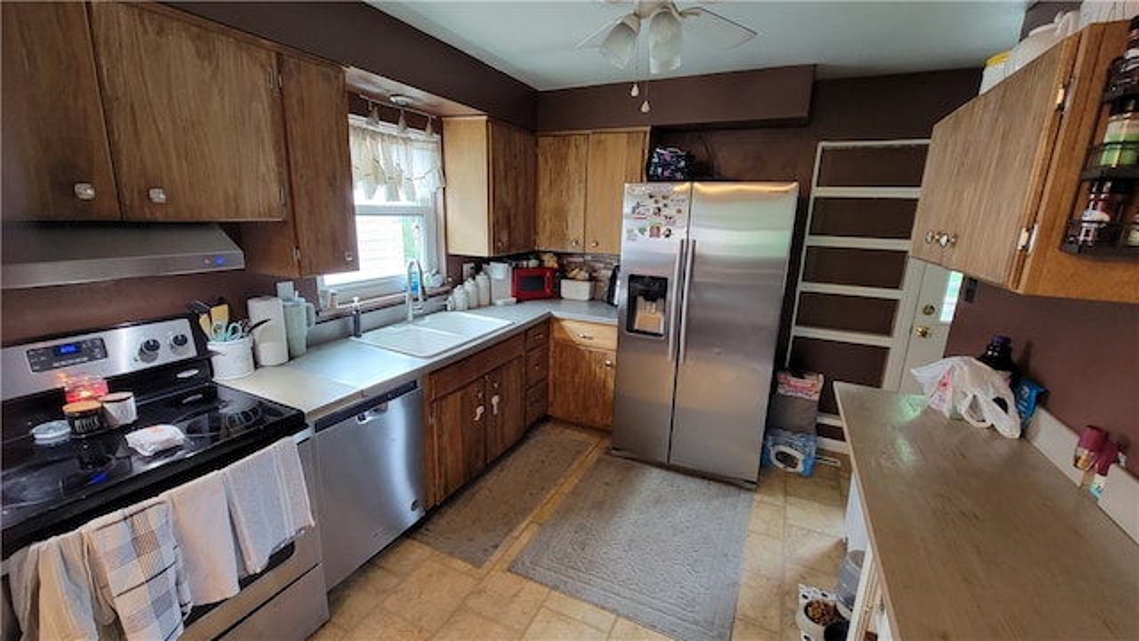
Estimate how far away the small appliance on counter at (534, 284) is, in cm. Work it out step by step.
Endpoints: (511, 284), (556, 284)
Real span ≈ 34.8 cm
Span in pixels = 556 - 511 = 45 px
Focal length ≈ 450 px
Distance from the camera = focal length · real span / span in pixels = 450 · 34.8 / 45 = 348.0 cm
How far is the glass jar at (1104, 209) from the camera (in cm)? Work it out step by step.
Endpoints: (1108, 180), (1108, 245)
Real span ≈ 12.5 cm
Span in pixels = 245 - 180 = 65 px
Distance from the camera = focal length · real span / span in pixels = 450 · 12.5 / 65 = 86.5 cm
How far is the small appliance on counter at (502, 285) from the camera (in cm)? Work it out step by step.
Endpoints: (497, 261), (502, 304)
Real span ≈ 32.3 cm
Span in pixels = √((502 - 497)² + (304 - 261)²) = 43 px
Distance from the camera = focal length · real span / span in pixels = 450 · 32.3 / 43 = 338.0 cm
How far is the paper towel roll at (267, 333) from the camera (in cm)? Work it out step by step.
Endpoints: (263, 296), (273, 366)
Real span ≈ 29.9 cm
Span in pixels = √((273 - 263)² + (366 - 296)²) = 71 px
Distance from the camera = focal length · real span / span in pixels = 450 · 29.9 / 71 = 189.5 cm
